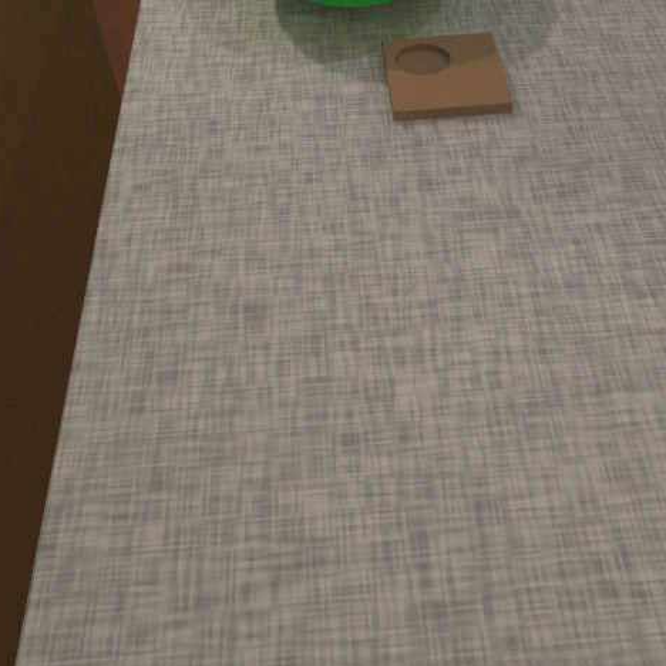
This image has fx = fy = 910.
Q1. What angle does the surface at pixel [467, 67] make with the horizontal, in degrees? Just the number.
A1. 0

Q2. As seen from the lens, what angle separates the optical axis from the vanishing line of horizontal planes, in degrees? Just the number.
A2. 49

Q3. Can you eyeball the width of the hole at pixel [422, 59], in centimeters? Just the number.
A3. 4

